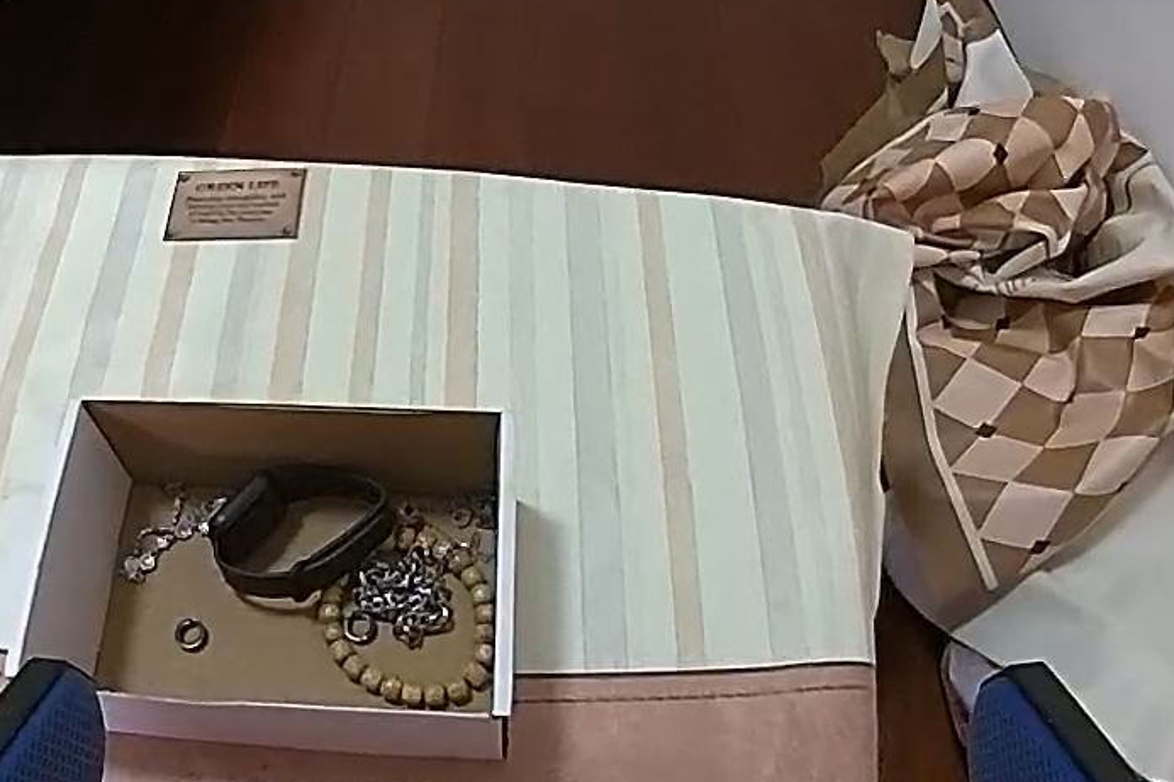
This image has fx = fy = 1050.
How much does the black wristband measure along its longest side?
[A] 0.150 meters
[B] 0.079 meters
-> B
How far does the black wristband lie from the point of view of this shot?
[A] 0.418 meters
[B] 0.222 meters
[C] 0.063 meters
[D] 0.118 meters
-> A
